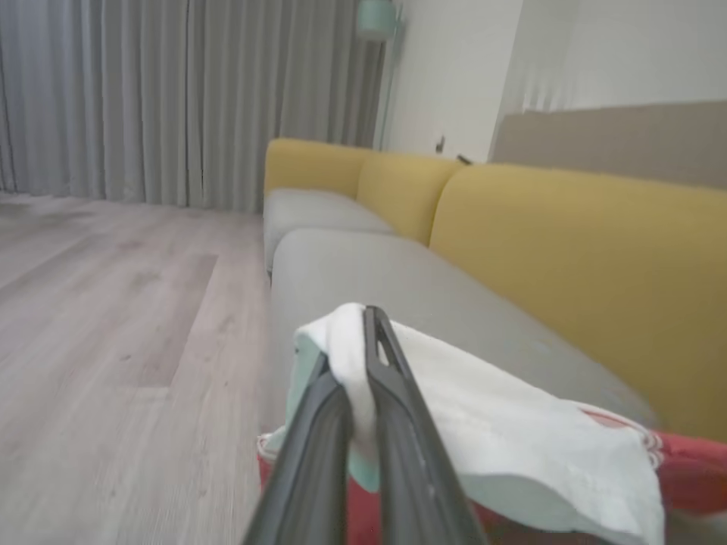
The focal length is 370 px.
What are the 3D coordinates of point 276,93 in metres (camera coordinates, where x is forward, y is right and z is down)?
(3.041, -0.709, -1.455)

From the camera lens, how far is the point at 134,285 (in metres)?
1.487

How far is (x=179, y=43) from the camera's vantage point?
2.756 meters

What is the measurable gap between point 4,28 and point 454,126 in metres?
3.140

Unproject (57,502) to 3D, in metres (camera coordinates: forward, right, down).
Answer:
(0.610, -0.547, 0.412)

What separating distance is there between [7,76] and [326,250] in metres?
3.122

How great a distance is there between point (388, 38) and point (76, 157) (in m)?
2.537

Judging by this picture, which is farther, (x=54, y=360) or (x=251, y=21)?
(x=251, y=21)

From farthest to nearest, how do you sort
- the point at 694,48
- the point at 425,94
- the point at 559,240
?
the point at 425,94, the point at 694,48, the point at 559,240

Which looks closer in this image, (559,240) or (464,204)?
(559,240)

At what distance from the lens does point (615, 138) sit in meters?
1.087

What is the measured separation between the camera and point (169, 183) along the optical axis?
3.035 meters

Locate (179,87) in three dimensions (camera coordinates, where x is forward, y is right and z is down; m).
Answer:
(2.850, -1.412, -1.427)

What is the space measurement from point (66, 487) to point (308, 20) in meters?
3.304

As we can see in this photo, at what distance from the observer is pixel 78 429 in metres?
0.757

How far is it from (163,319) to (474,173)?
46.84 inches

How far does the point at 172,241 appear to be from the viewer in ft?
6.943

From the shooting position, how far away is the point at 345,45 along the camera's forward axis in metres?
3.061

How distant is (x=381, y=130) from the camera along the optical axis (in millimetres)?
3126

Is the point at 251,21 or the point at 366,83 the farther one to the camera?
the point at 366,83

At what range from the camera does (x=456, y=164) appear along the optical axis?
148.1 cm

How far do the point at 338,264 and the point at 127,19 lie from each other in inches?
116.22

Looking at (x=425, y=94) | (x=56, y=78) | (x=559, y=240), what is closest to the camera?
(x=559, y=240)
